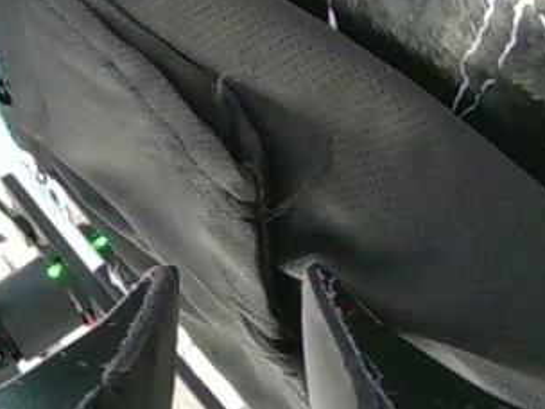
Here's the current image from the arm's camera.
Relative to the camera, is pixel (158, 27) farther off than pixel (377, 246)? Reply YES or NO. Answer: YES.
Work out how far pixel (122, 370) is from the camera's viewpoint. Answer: 9.0cm.
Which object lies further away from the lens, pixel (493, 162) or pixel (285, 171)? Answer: Pixel (285, 171).
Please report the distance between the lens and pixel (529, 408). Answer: 12.0cm.
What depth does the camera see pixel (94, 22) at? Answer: 16.5cm.
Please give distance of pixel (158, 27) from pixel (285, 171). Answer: 4.3cm.
